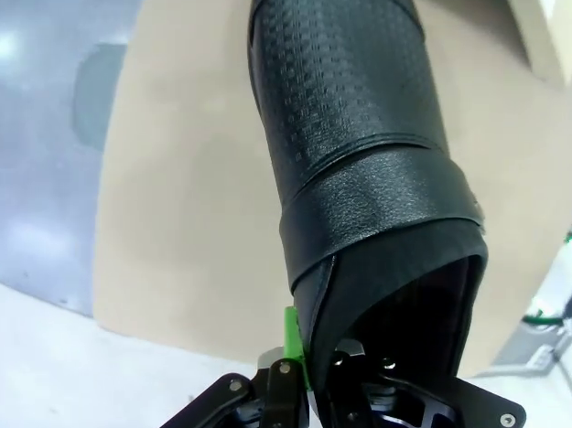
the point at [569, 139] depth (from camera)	31.3 centimeters.
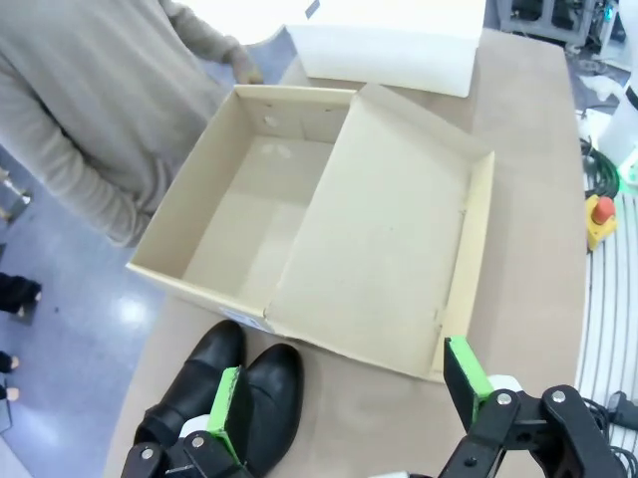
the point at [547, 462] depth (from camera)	8.2 centimeters.
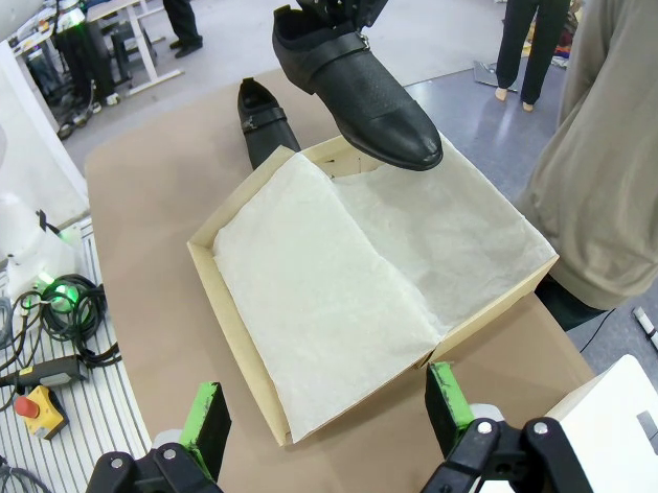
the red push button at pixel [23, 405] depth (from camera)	46.8 centimeters.
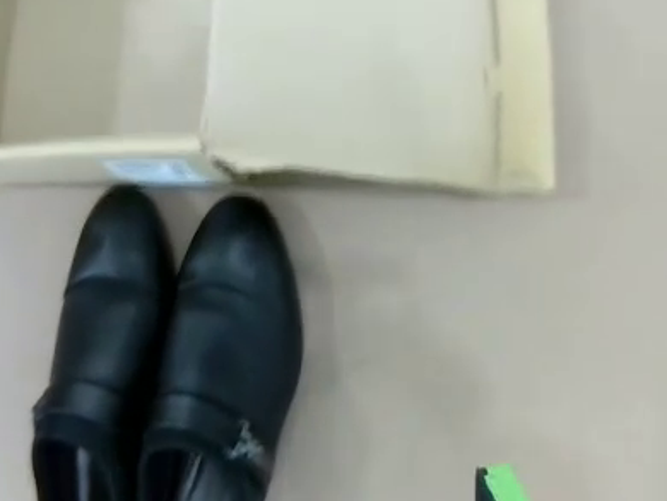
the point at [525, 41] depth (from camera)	40.7 centimeters.
